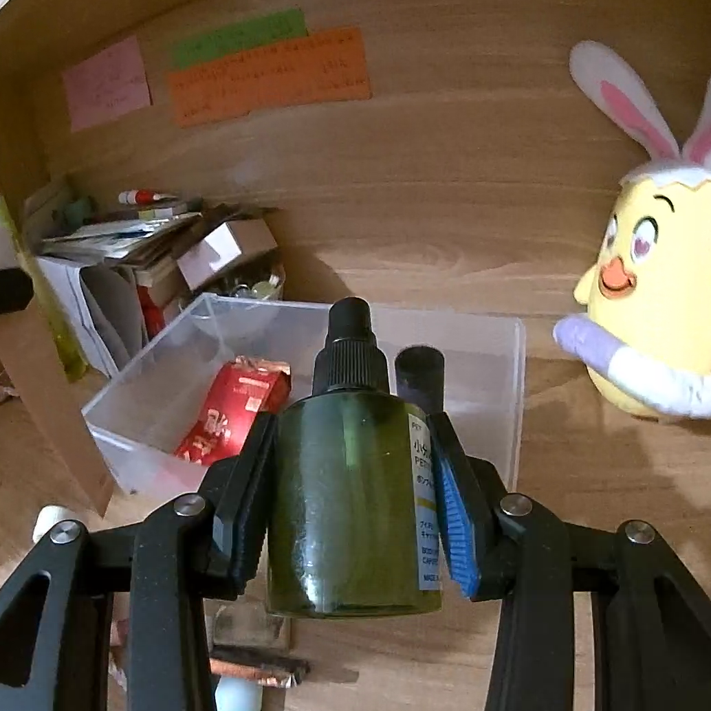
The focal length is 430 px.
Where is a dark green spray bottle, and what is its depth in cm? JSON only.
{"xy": [348, 483], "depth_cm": 8.3}
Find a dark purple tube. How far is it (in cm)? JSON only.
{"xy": [419, 377], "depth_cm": 21.0}
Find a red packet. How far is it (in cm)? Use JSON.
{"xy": [232, 408], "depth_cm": 30.8}
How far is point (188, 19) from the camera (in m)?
0.320
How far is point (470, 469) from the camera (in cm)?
8.8
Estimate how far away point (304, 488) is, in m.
0.085
